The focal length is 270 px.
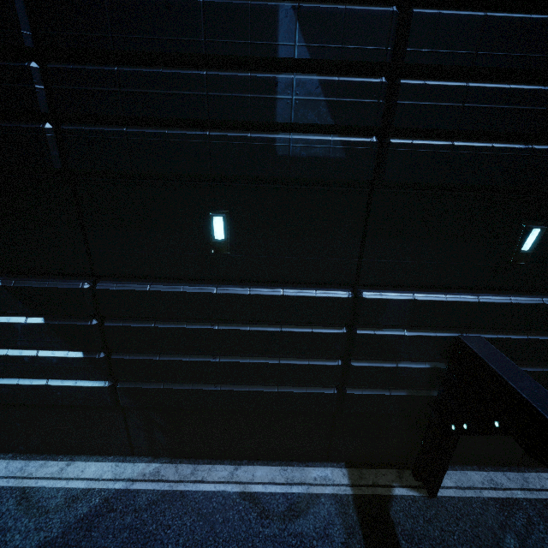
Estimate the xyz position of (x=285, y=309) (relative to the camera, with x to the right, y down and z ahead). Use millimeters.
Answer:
(267, 820, 6320)

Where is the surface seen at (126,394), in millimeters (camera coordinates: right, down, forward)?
(-3908, 3183, 7250)

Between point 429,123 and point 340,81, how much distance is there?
69.9 inches

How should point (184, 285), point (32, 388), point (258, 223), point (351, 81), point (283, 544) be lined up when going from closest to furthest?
point (351, 81) → point (258, 223) → point (184, 285) → point (283, 544) → point (32, 388)

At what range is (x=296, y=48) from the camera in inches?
178

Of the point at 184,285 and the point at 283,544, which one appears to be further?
the point at 283,544

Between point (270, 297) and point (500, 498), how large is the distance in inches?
350

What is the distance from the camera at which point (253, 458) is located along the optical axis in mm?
8477

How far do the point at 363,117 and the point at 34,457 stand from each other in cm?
1271

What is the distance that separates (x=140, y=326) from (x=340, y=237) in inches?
199

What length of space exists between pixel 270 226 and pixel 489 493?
988cm

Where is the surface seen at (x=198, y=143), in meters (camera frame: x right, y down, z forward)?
(-1.39, -2.40, 5.04)

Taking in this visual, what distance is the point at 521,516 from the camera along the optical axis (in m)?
7.39

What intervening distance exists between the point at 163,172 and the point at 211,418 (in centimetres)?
662

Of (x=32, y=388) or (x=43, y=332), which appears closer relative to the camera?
(x=43, y=332)

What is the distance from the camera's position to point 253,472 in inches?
323

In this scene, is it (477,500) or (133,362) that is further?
(477,500)

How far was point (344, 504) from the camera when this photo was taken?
7496 mm

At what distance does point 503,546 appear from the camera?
22.2ft

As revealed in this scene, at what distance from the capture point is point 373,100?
4.80 m

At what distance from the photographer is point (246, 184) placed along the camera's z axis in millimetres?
5512

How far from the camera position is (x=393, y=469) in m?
8.42

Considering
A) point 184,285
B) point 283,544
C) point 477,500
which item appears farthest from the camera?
point 477,500
